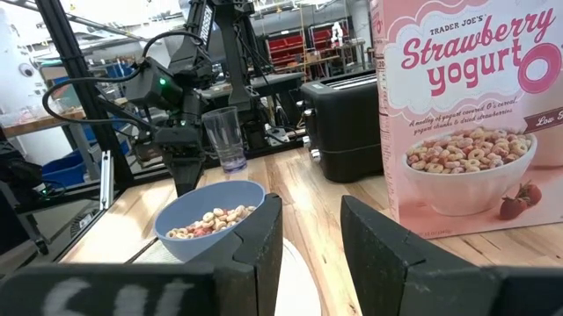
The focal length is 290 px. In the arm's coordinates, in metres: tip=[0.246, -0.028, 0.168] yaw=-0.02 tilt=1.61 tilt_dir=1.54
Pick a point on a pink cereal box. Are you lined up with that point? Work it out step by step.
Pink cereal box: pixel (466, 114)
Going straight down, the gripper lands: below the image
Gap right in the image: about 0.159 m
Gap up in the image: about 0.177 m
Image right, in the arm's axes = (cos(yaw), sin(yaw)) = (cos(-0.02), sin(-0.02)) = (1.000, -0.020)
Image up, in the arm's axes = (-sin(yaw), cos(yaw)) = (0.020, 1.000)
Move = gap right * image right + gap up * image up = 0.159 * (1.000, -0.020) + 0.177 * (0.020, 1.000) = (0.163, 0.174) m
New position = tip + move = (0.246, -0.028) + (0.163, 0.174) = (0.409, 0.146) m
Distance to move = sqrt(0.163^2 + 0.174^2) = 0.238 m
Lined up (within 0.02 m)? 0.238 >= 0.02, so no
